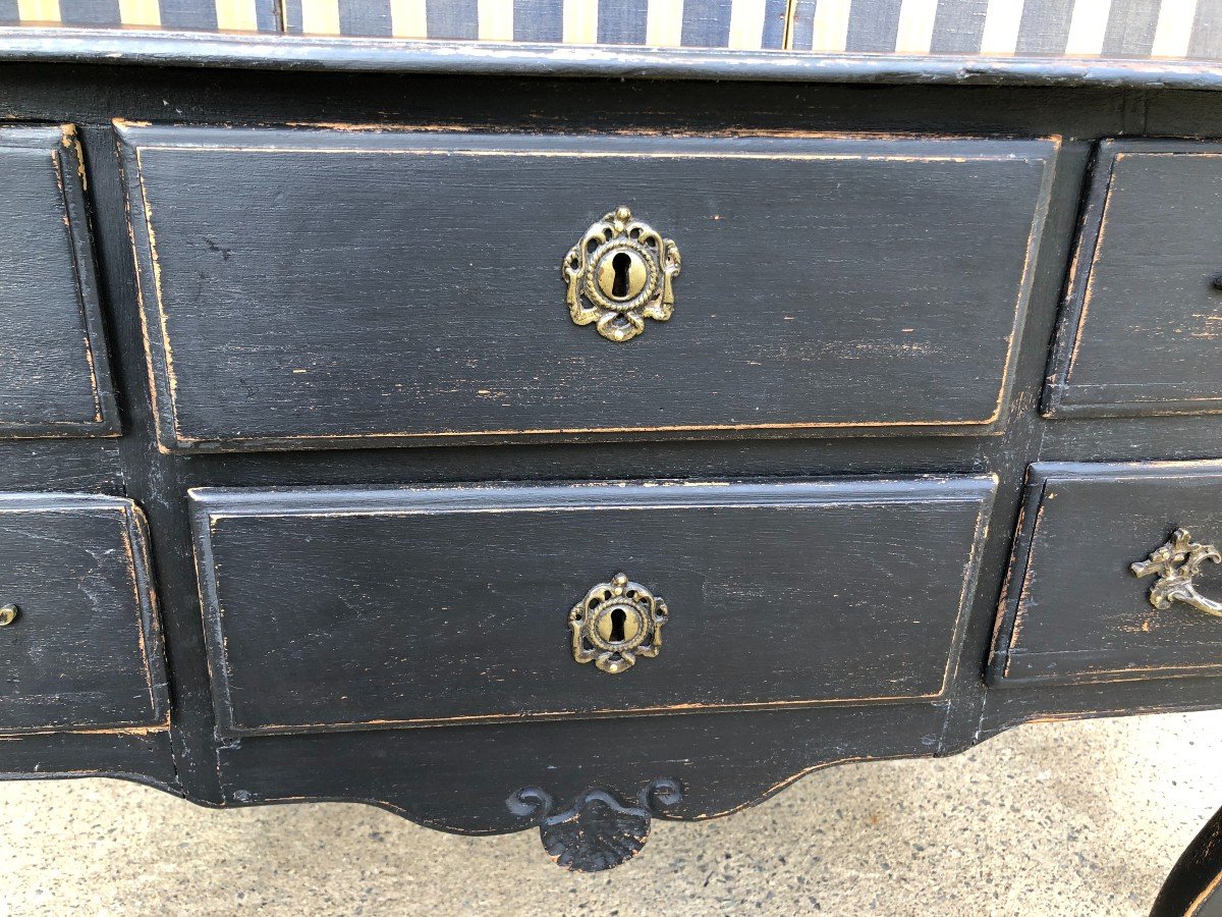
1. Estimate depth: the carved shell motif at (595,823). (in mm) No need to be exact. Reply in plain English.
About 814mm from the camera.
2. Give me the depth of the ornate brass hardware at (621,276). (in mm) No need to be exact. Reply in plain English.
670mm or so.
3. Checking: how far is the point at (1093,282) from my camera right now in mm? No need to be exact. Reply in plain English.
Close to 705mm.
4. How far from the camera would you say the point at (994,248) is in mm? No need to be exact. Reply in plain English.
Depth: 684mm.
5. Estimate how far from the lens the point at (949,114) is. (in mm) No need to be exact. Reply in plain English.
676mm or so.
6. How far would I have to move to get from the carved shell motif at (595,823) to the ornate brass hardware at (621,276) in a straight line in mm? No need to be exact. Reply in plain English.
It comes to 355mm.
